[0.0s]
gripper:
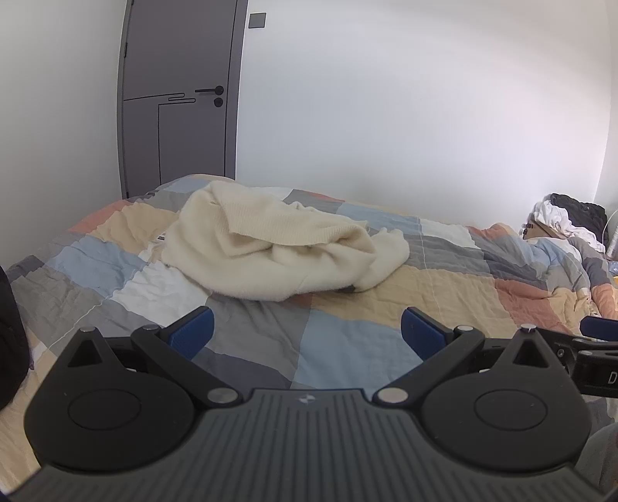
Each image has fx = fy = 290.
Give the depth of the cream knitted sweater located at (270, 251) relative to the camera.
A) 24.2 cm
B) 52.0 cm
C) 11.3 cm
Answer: B) 52.0 cm
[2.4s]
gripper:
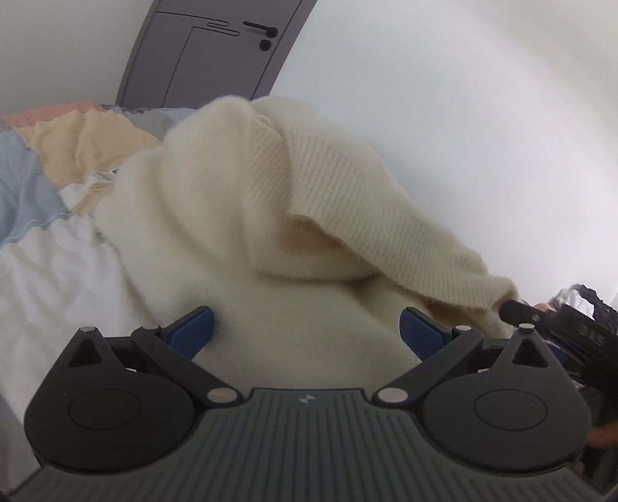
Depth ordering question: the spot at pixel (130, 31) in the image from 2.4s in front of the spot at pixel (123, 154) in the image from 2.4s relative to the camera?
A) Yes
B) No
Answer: B) No
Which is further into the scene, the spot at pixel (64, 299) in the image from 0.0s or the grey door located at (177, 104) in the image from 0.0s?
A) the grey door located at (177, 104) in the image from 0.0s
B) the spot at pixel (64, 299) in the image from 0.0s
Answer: A) the grey door located at (177, 104) in the image from 0.0s
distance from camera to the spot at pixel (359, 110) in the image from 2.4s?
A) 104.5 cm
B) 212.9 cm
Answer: A) 104.5 cm
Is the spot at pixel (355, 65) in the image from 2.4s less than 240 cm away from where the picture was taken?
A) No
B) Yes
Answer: B) Yes
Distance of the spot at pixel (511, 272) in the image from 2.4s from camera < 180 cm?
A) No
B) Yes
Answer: B) Yes
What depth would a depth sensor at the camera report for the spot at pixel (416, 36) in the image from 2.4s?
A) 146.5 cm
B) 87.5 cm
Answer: B) 87.5 cm
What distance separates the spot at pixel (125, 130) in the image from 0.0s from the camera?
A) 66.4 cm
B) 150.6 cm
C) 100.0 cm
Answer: B) 150.6 cm
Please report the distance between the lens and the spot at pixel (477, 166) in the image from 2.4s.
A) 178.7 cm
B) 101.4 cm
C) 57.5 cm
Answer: B) 101.4 cm
